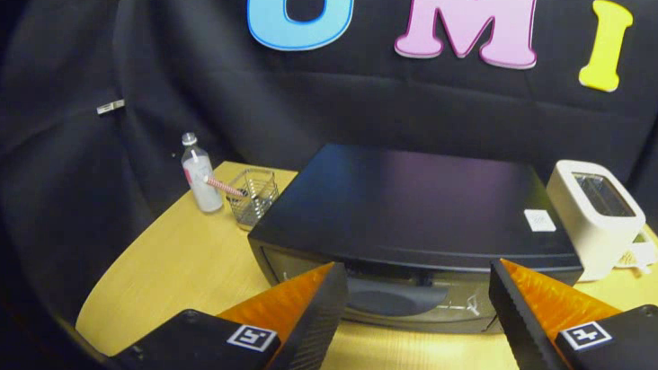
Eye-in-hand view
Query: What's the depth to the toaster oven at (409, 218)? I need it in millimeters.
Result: 270mm
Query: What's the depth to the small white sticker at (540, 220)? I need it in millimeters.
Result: 236mm
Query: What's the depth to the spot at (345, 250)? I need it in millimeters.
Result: 245mm
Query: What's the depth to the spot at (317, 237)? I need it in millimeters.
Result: 262mm
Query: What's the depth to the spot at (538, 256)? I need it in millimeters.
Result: 199mm
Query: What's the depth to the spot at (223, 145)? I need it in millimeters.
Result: 888mm
